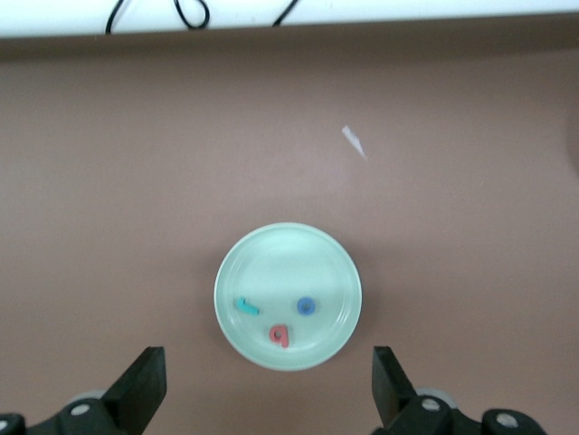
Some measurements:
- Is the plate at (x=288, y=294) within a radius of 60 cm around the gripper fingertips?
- Yes
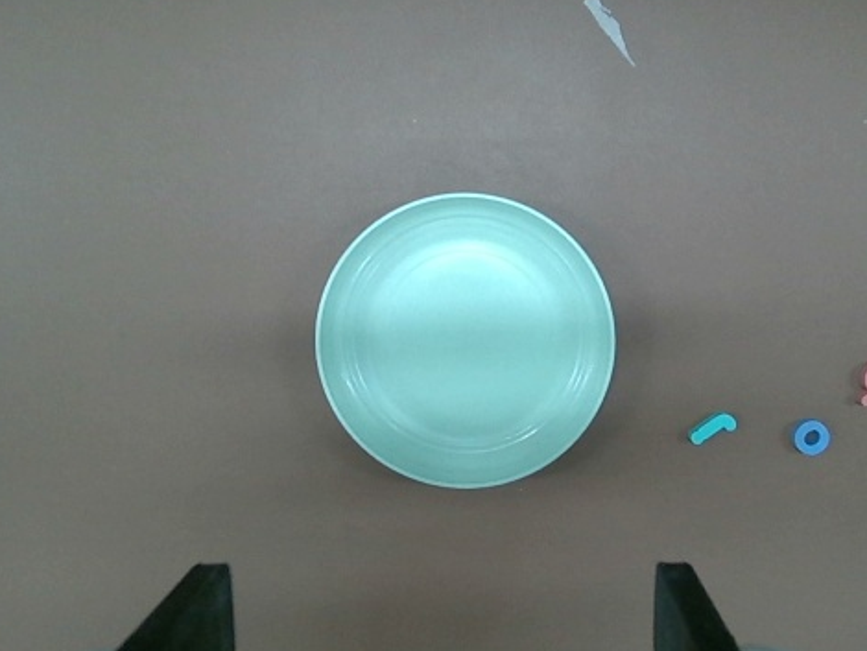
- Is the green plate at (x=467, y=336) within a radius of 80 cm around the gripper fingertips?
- Yes
